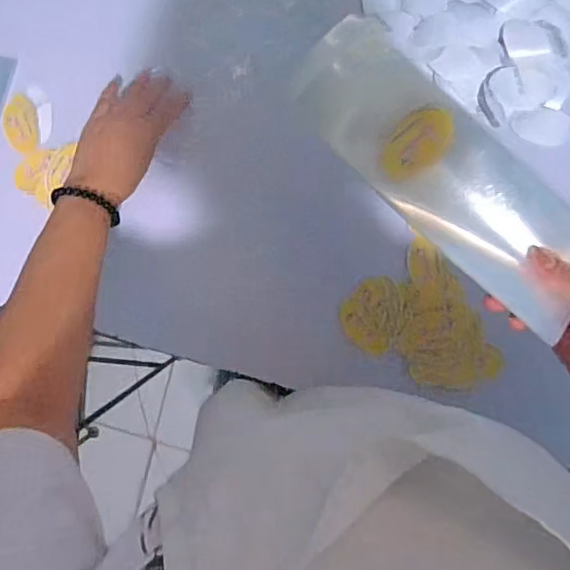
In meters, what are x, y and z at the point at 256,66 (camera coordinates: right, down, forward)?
(-0.030, -0.230, 0.522)

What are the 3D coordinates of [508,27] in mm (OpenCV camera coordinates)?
(239, -276, 540)

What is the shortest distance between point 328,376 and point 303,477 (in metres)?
0.29

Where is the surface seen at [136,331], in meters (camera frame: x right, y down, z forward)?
(-0.163, 0.043, 0.598)

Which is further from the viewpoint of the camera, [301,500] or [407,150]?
[407,150]

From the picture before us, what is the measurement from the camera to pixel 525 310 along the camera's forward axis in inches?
16.25

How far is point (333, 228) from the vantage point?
22.58 inches

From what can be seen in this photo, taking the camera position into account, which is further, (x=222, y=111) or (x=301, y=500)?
(x=222, y=111)

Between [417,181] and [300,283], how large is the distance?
0.21m

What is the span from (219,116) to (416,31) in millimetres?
239

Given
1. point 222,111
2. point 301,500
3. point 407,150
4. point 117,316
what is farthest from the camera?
point 117,316

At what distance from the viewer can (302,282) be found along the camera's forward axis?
0.59 meters

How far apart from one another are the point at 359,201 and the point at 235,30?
0.23m

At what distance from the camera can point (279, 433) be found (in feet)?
1.17

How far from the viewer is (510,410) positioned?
58.3 cm

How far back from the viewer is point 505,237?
0.42 metres

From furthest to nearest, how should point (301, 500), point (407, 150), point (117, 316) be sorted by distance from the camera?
point (117, 316), point (407, 150), point (301, 500)

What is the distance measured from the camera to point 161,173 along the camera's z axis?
55.7cm

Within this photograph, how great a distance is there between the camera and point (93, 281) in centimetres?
45.4

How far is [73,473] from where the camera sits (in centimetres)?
34.2

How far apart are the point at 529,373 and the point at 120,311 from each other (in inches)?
16.59

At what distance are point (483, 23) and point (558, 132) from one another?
0.14 meters
